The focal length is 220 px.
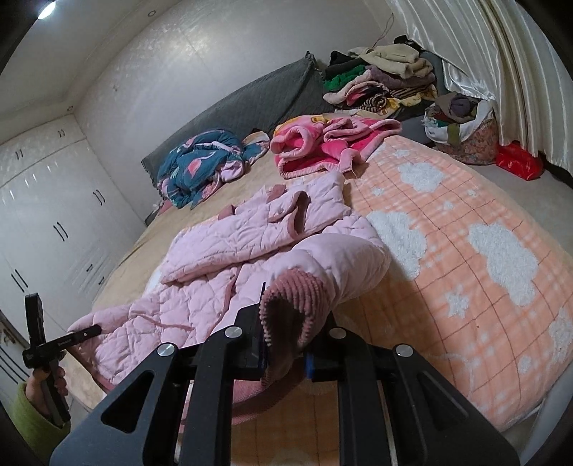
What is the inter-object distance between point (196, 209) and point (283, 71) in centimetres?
158.8

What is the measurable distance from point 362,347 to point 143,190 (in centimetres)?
318.6

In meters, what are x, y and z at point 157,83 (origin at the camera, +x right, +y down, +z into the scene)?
(-1.467, -1.742, 1.757)

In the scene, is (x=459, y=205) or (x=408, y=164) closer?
(x=459, y=205)

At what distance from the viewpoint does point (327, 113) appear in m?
1.75

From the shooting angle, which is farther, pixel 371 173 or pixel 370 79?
pixel 370 79

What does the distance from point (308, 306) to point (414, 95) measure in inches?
71.69

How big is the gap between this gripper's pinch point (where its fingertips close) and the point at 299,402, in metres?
0.18

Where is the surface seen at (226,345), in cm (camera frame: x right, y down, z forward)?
(-2.0, 3.8, 6.7)

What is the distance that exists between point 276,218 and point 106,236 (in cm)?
277.0

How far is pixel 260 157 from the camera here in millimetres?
1435

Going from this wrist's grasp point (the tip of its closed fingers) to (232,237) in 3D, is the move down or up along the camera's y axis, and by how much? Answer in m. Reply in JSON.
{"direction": "up", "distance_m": 0.031}

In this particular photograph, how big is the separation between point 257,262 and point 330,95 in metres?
1.81

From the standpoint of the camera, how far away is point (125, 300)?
73.0 cm

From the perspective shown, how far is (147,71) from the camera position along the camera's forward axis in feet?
5.41

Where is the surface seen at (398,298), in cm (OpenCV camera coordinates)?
(14.5, 8.1, 24.8)

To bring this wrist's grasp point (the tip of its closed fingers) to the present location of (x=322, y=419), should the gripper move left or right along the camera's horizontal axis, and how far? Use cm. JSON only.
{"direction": "right", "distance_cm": 4.1}

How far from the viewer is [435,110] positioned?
104.6 centimetres

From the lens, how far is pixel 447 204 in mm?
310

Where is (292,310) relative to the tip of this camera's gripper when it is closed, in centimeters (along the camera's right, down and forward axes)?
(0.2, -0.8, -5.0)

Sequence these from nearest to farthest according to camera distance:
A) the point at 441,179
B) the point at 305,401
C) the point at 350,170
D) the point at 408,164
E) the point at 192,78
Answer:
the point at 305,401
the point at 441,179
the point at 408,164
the point at 350,170
the point at 192,78

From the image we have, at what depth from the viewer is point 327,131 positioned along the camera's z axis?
29.73 inches

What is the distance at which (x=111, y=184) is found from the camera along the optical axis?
7.761ft

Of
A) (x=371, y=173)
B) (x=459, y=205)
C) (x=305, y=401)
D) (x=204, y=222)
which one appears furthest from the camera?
(x=204, y=222)

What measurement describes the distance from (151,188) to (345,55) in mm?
2732

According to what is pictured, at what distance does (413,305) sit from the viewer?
0.752ft

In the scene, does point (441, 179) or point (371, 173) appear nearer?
point (441, 179)
